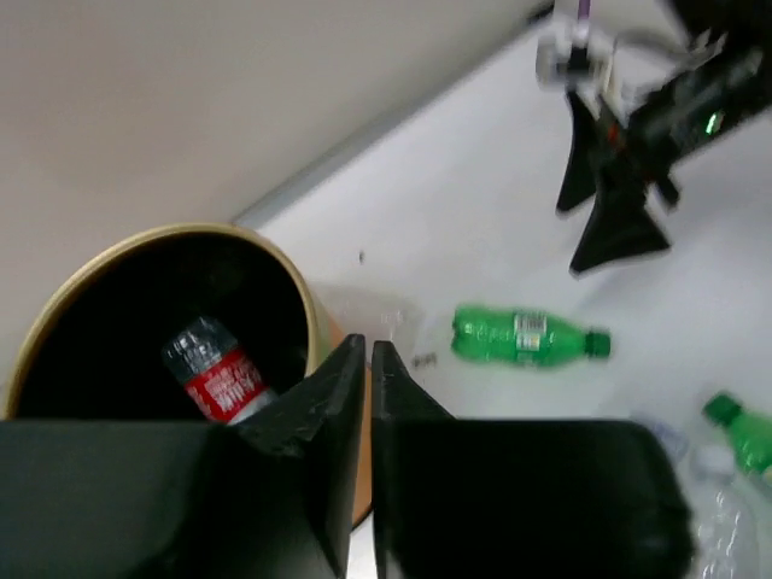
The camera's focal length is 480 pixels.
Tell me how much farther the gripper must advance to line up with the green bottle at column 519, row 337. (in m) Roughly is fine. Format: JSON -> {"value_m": 0.19}
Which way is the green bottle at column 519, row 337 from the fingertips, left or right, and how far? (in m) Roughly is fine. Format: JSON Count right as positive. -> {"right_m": 0.14}
